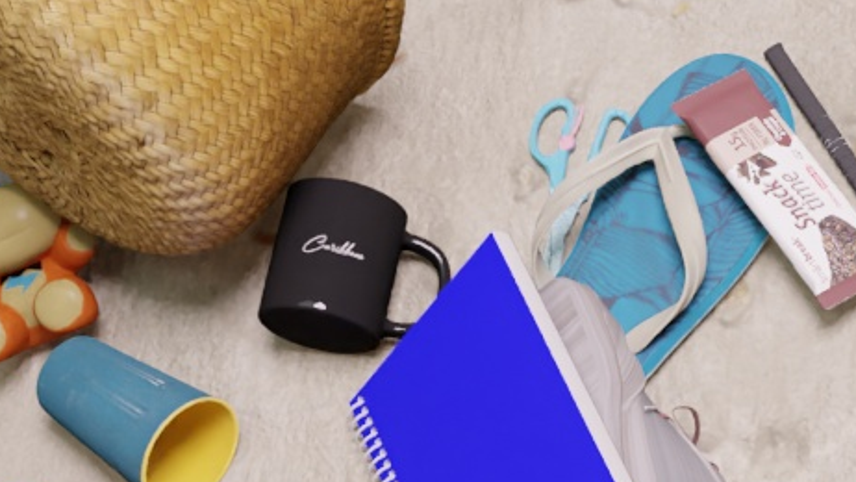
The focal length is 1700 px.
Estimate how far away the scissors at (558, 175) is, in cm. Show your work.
Opposite edges: (617, 108), (543, 268)
Actual size across the line of sight: about 11.1 cm
Size in pixels = sqrt((617 - 543)^2 + (268 - 108)^2) = 176 px
Distance = focal length * actual size / size in pixels = 1700 * 11.1 / 176 = 107.2 cm
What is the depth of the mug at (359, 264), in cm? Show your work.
Opposite edges: (266, 270), (451, 270)
Actual size across the line of sight: about 11.6 cm
Size in pixels = 451 - 266 = 185 px
Distance = focal length * actual size / size in pixels = 1700 * 11.6 / 185 = 106.6 cm
